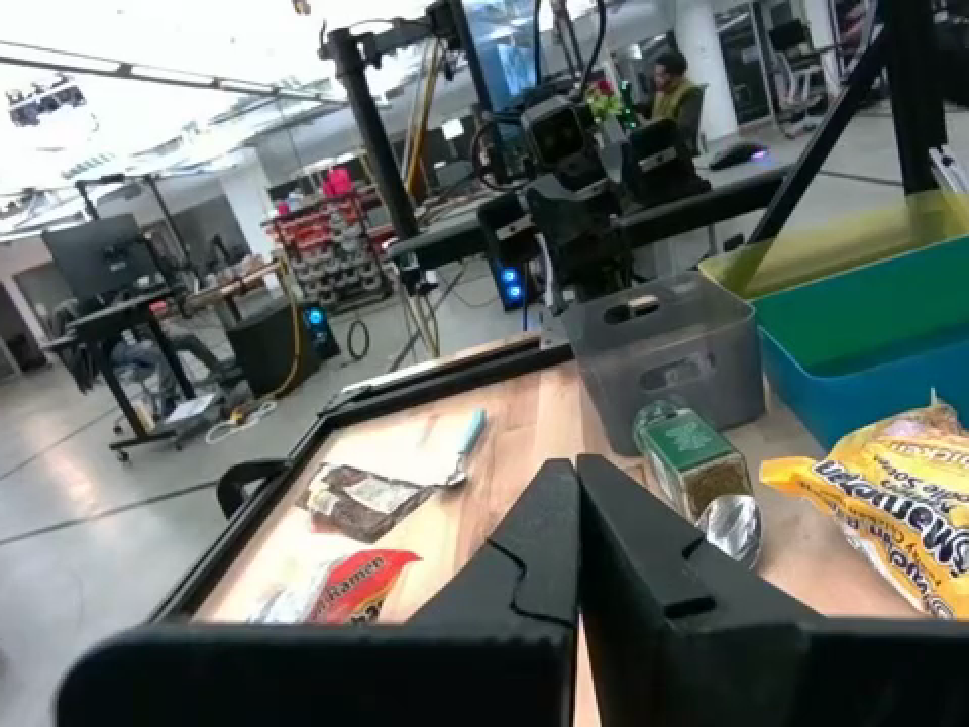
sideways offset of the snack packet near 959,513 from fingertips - 6.9 in to the right
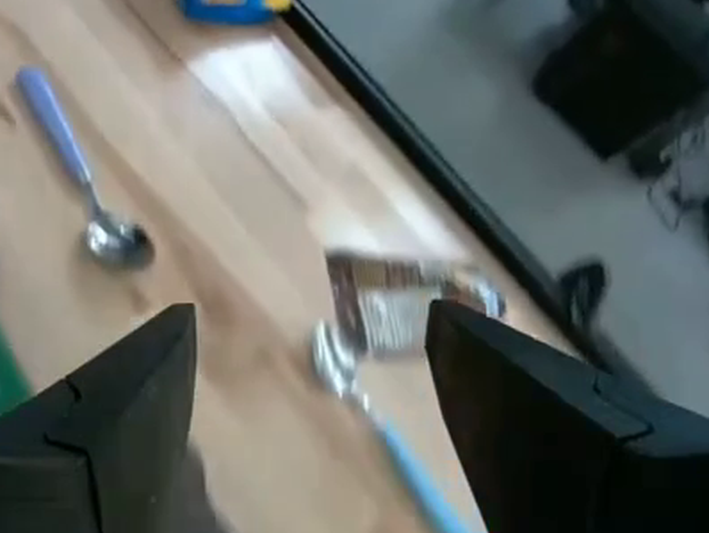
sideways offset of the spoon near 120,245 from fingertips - 3.9 in to the left
